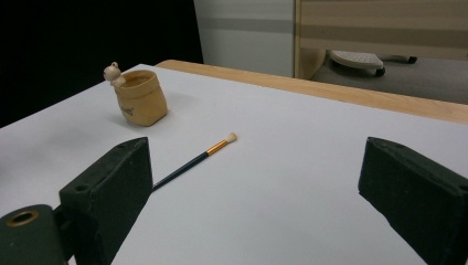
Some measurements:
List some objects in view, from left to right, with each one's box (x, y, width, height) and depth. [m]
1. brown pen holder: [114, 70, 54, 56], 0.386 m
2. paintbrush: [152, 132, 85, 60], 0.350 m

